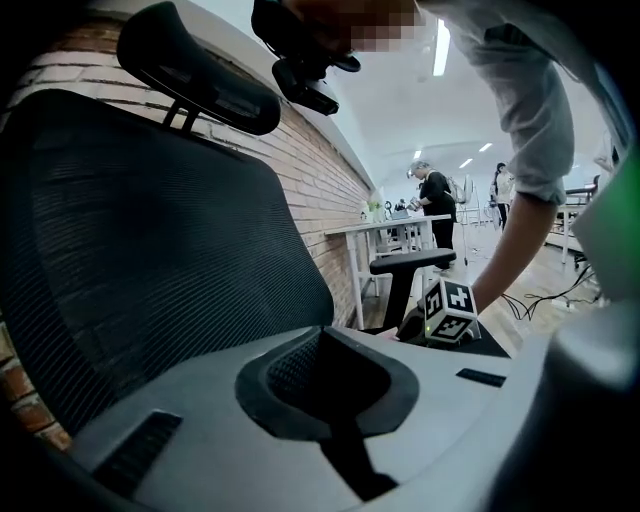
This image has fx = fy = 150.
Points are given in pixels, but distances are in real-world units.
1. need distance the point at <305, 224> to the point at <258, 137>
~40.6 centimeters
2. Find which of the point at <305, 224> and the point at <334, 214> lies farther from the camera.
The point at <334, 214>
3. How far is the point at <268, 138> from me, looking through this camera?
~48.0 centimeters
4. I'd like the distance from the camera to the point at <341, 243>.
~109.6 centimeters
